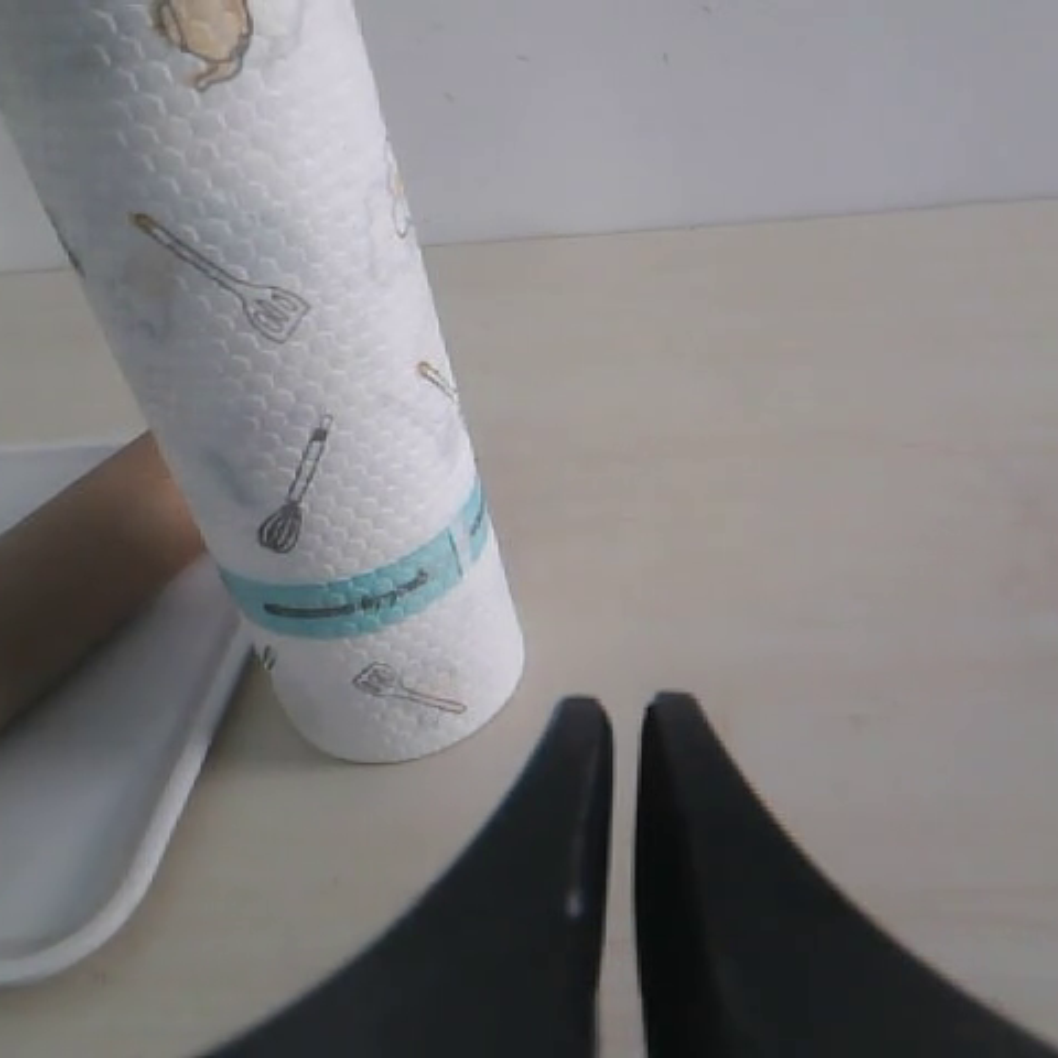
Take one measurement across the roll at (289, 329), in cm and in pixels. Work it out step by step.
Actual size ≈ 7.8 cm
Opposite edges: (140, 402), (424, 265)
Size in the image = √((424 − 140)² + (402 − 265)²) = 315 px
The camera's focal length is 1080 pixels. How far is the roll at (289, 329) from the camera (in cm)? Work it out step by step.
Distance = focal length × actual size ÷ size in the image = 1080 × 7.8 ÷ 315 = 26.7 cm
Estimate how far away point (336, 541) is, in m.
0.291
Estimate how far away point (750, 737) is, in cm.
33.9
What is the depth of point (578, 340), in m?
0.566
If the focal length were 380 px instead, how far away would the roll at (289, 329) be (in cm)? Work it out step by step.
Distance = focal length × actual size ÷ size in the image = 380 × 7.8 ÷ 315 = 9.4 cm
